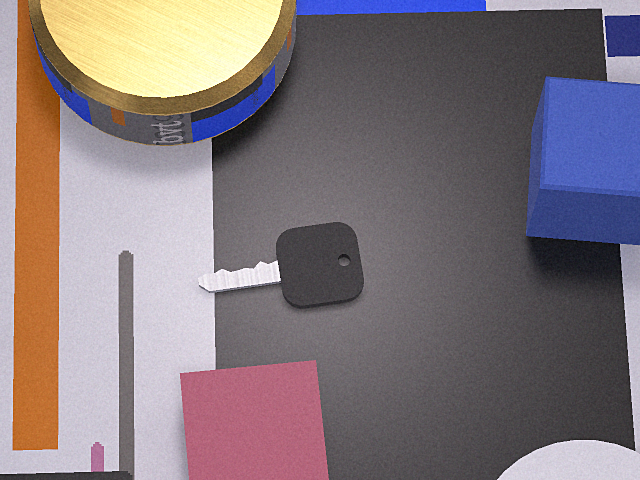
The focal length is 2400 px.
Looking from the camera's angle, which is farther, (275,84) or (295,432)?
(275,84)

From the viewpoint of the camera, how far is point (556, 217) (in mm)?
746

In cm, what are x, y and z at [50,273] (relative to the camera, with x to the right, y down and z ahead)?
(-8.5, 1.1, 76.0)

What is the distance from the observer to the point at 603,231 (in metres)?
0.755

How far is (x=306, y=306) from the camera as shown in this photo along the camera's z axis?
75.5 centimetres

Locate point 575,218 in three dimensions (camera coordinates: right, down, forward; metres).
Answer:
(0.079, -0.007, 0.746)

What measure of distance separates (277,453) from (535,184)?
0.117 meters

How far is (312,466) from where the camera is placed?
0.711 metres

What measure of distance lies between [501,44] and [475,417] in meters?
0.127

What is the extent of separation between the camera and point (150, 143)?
76.8 cm

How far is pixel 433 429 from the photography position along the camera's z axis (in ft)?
2.443

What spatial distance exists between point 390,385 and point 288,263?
51 millimetres

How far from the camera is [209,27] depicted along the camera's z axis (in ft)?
2.461

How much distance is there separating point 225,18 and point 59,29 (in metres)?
0.052

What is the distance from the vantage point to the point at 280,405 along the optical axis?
0.717m
